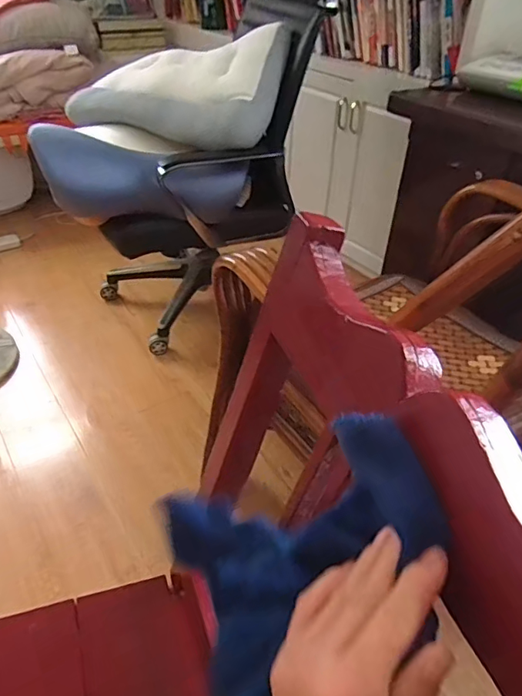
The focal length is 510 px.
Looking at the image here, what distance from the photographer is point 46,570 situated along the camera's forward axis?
106.9cm

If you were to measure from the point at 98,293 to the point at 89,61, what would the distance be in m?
0.99

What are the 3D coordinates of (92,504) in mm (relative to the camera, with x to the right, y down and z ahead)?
(-392, 365, 1181)

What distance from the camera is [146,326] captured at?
173.3cm

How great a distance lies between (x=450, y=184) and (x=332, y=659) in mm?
1280

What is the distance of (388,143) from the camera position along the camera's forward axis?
5.807 feet

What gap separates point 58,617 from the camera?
1.879 ft

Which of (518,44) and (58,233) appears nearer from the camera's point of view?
(518,44)

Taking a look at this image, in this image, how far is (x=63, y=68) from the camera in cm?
205.0

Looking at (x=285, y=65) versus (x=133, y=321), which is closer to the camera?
(x=285, y=65)

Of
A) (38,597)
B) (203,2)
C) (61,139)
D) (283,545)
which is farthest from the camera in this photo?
(203,2)

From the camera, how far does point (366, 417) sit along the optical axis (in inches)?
10.54

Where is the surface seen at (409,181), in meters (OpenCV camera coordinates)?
(0.405, -0.453, 1.378)

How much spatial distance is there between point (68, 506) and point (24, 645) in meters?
0.66

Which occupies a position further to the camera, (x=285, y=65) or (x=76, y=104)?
(x=76, y=104)

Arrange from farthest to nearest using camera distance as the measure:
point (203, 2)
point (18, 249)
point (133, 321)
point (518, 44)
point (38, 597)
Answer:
point (203, 2), point (18, 249), point (133, 321), point (518, 44), point (38, 597)

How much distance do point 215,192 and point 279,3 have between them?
57.3 centimetres

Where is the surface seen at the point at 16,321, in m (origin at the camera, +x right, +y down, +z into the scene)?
(-0.851, -0.093, 1.765)

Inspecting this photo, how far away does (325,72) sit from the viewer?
1.84 metres

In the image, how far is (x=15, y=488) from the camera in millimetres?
1209

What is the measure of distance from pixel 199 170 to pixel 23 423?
84.9cm

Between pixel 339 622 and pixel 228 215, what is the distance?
4.531 feet

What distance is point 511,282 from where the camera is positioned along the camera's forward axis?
1.38m
